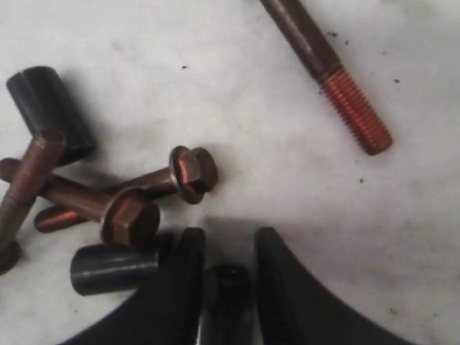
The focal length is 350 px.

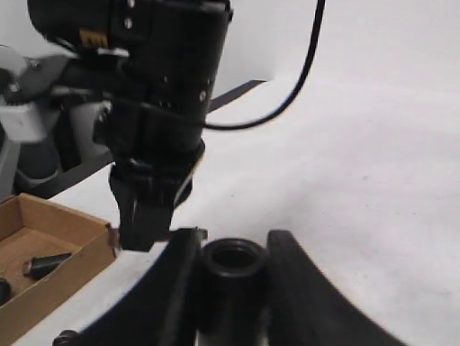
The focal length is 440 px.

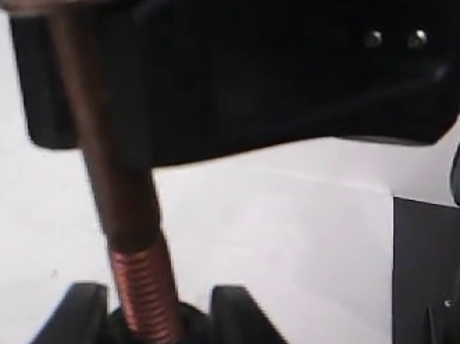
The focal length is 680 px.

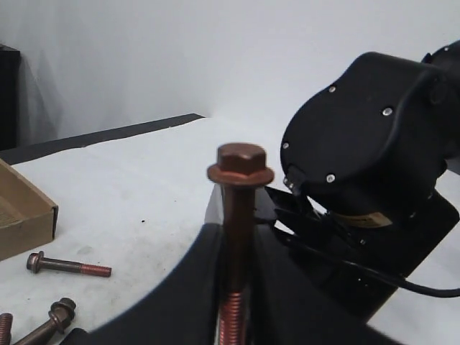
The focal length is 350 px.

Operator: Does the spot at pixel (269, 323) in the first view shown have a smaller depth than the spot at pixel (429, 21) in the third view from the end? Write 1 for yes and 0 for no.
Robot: 1
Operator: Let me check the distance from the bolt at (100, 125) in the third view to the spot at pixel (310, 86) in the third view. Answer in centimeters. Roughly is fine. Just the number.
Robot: 4
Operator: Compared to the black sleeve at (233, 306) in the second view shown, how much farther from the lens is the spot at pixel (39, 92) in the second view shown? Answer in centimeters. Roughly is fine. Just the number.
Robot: 15
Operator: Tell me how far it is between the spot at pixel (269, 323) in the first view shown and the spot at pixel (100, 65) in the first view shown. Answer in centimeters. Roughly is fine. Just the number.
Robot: 10
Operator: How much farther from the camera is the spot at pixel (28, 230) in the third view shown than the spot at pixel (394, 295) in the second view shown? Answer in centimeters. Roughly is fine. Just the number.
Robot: 24
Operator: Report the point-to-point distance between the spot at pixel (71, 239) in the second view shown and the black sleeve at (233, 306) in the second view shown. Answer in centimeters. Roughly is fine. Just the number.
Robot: 41
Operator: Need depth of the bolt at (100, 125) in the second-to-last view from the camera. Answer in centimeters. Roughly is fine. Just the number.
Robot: 9
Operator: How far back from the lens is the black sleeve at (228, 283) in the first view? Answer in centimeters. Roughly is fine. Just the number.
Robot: 10
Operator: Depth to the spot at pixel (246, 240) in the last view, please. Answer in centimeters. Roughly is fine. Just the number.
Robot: 10
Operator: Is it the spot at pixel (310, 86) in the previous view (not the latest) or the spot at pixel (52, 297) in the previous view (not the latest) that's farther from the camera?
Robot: spot at pixel (52, 297) in the previous view (not the latest)
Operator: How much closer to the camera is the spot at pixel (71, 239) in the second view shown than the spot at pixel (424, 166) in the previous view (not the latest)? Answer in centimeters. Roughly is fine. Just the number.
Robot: 26
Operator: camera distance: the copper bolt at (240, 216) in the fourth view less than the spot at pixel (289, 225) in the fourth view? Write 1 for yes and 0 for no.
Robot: 1
